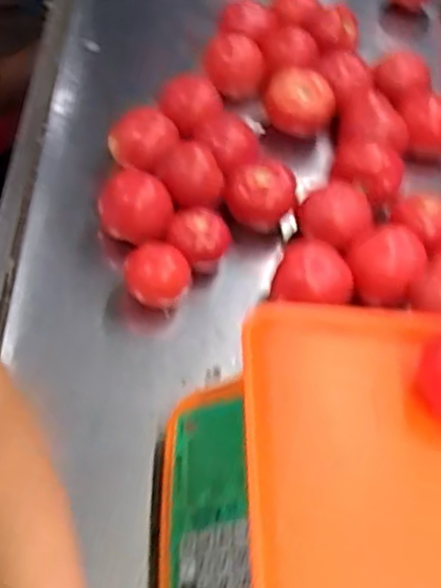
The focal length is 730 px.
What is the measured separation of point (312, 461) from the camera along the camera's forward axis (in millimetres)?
549

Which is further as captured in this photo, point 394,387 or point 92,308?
point 92,308

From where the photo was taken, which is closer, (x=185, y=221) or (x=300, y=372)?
(x=300, y=372)

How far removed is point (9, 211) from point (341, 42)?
49.2 centimetres

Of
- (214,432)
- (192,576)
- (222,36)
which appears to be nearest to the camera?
(192,576)

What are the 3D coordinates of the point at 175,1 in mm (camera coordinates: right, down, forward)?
(-71, -450, 1108)

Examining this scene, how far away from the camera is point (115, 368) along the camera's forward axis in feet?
2.164

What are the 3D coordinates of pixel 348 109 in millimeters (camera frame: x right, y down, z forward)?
(147, -215, 860)

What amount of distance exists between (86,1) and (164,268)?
0.535 meters

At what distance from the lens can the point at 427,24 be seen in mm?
1119

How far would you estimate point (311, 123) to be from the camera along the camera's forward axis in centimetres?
87.1

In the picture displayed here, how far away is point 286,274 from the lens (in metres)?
0.705

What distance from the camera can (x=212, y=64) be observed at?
916 millimetres

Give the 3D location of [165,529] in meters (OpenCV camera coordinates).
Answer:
(-0.042, 0.176, 0.546)

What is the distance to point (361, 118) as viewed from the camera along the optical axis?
0.849m

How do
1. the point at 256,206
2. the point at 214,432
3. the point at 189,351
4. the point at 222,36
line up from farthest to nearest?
the point at 222,36, the point at 256,206, the point at 189,351, the point at 214,432

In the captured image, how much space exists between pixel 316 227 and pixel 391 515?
334mm

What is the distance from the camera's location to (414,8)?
1.110 m

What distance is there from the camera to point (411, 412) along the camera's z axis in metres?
0.549

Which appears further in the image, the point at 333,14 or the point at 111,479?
the point at 333,14

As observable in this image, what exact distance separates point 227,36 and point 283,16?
0.369 ft

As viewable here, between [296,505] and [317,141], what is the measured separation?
477 millimetres

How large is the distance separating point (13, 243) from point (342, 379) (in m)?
0.344
